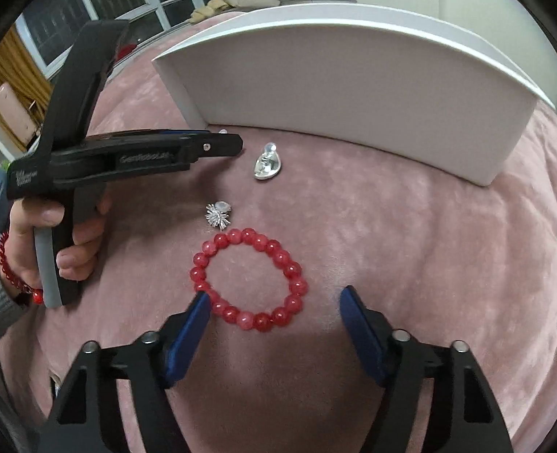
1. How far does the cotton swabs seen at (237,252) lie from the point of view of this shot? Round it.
I can't see the cotton swabs here.
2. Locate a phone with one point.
The camera can't see the phone from here.
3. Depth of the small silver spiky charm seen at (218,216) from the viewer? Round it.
15 centimeters, roughly.
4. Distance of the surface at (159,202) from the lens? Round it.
I'd estimate 17 centimeters.
